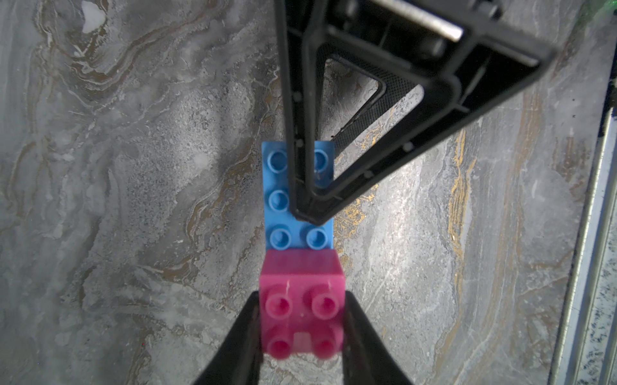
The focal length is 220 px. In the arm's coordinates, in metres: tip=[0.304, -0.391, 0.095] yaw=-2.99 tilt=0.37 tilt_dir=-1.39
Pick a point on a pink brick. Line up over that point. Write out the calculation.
Pink brick: pixel (302, 277)
Going straight down, the gripper lands at: (304, 304)
Offset right in the picture ≈ -0.001 m
Offset up in the picture ≈ 0.020 m
Picture right, in the arm's axes = (cos(yaw), sin(yaw)) = (cos(-2.99), sin(-2.99)) = (-0.989, -0.151)
Picture up, in the arm's axes = (-sin(yaw), cos(yaw)) = (0.151, -0.989)
Move = offset right · picture right + offset up · picture up = -0.001 · (-0.989, -0.151) + 0.020 · (0.151, -0.989) = (0.004, -0.020) m
Target = tip + move = (0.304, -0.391) + (0.004, -0.020) = (0.308, -0.411) m
Distance to move = √(0.004² + (-0.020)²) = 0.02040 m
Already lined up (within 0.02 m)? 0.02040 ≥ 0.02, so no
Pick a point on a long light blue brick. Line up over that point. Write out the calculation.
Long light blue brick: pixel (280, 200)
Going straight down, the gripper lands at: (304, 304)
Offset right in the picture ≈ -0.010 m
Offset up in the picture ≈ 0.044 m
Picture right, in the arm's axes = (cos(yaw), sin(yaw)) = (cos(-2.99), sin(-2.99)) = (-0.989, -0.151)
Picture up, in the arm's axes = (-sin(yaw), cos(yaw)) = (0.151, -0.989)
Move = offset right · picture right + offset up · picture up = -0.010 · (-0.989, -0.151) + 0.044 · (0.151, -0.989) = (0.017, -0.042) m
Target = tip + move = (0.304, -0.391) + (0.017, -0.042) = (0.321, -0.433) m
Distance to move = √(0.017² + (-0.042)²) = 0.045 m
Already lined up (within 0.02 m)? 0.045 ≥ 0.02, so no
